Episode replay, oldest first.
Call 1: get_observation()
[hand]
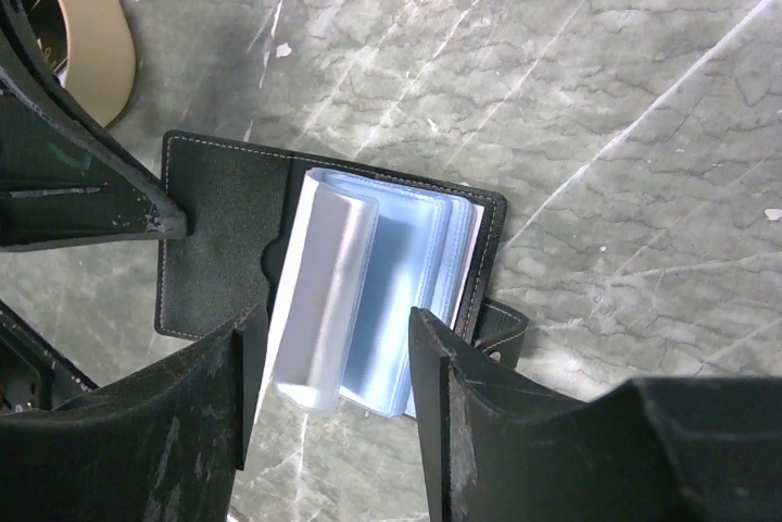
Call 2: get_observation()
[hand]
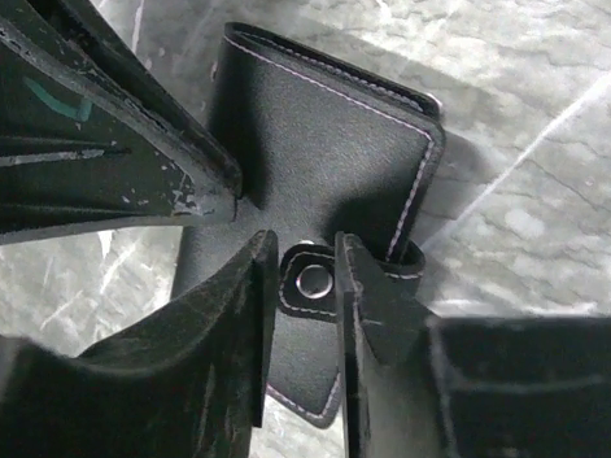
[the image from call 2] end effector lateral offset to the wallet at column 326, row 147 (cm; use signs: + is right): 0.5
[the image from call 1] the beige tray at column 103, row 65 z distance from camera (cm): 25.4
